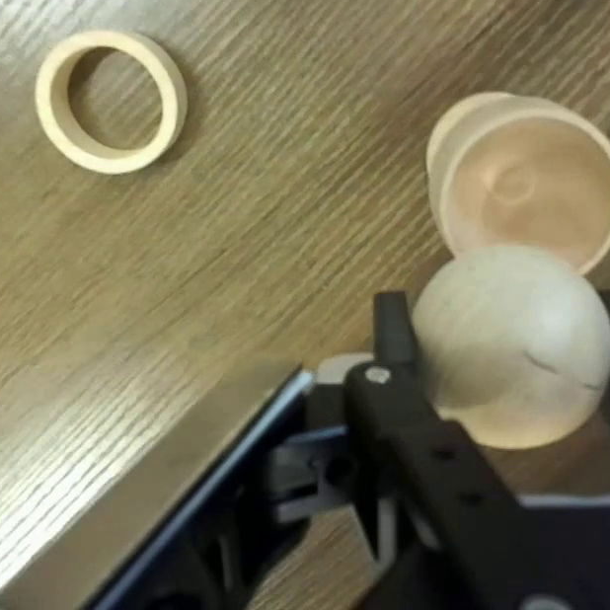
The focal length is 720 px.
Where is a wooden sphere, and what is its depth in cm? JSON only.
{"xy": [513, 343], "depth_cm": 13.9}
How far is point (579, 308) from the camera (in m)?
0.143
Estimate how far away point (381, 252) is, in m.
0.243
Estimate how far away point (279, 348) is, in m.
0.254
